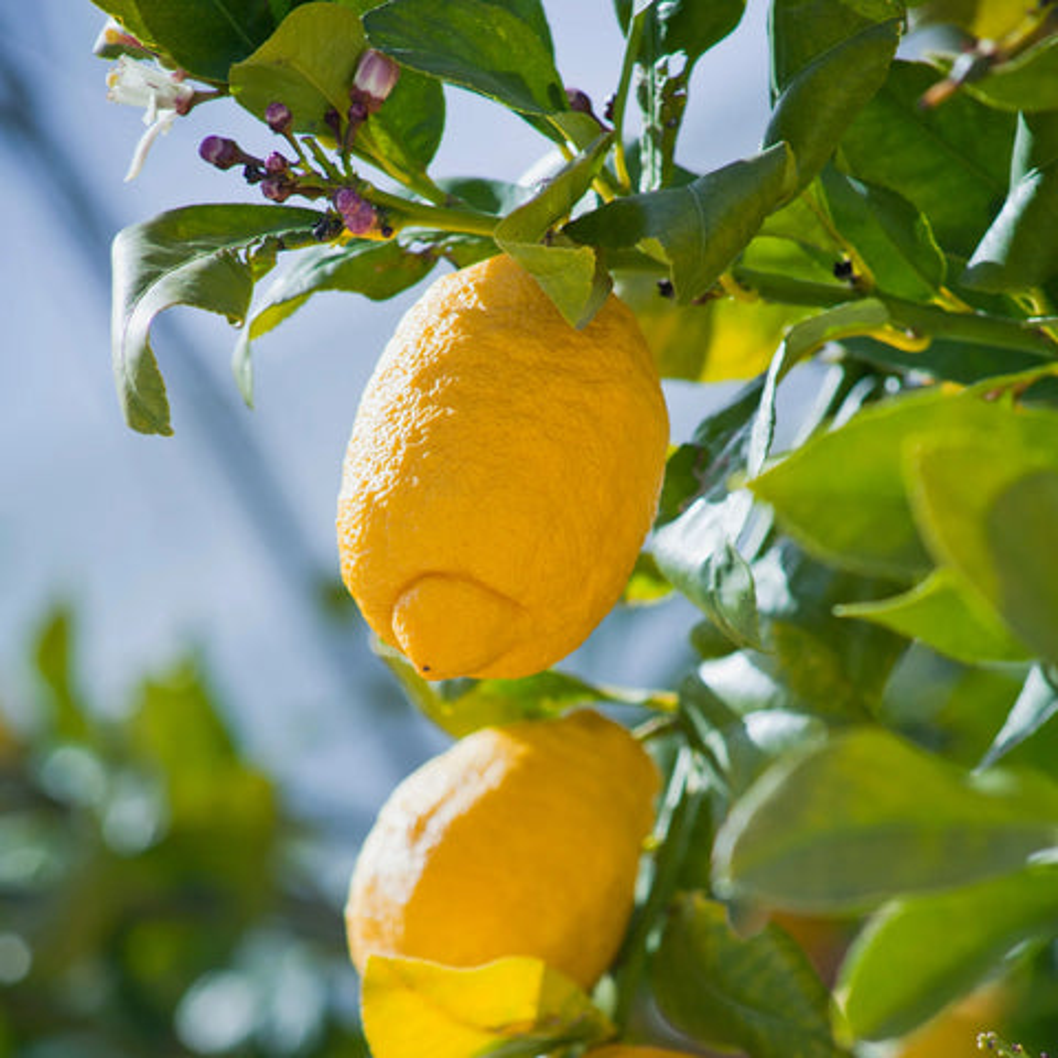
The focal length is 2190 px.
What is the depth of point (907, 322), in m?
0.45
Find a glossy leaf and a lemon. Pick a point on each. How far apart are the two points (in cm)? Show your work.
Glossy leaf: at (508, 697), depth: about 55.2 cm
Lemon: at (501, 477), depth: about 41.9 cm
Difference in the image plane: about 5.2 cm
Depth difference = 55.2 - 41.9 = 13.3 cm
Distance = sqrt(difference in the image plane^2 + depth difference^2) = sqrt(5.2^2 + 13.3^2) = 14.3 cm
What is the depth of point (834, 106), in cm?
41.4
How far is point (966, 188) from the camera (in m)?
0.48
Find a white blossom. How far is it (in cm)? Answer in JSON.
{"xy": [148, 95], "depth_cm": 43.6}
